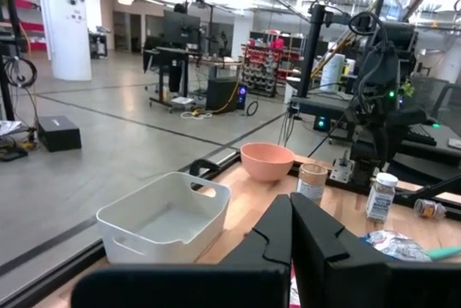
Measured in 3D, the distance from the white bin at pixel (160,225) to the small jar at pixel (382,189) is 46 centimetres.
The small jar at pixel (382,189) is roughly 5 centimetres across.
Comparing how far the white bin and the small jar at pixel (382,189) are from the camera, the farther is the small jar.
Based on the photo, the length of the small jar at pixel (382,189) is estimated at 11 centimetres.
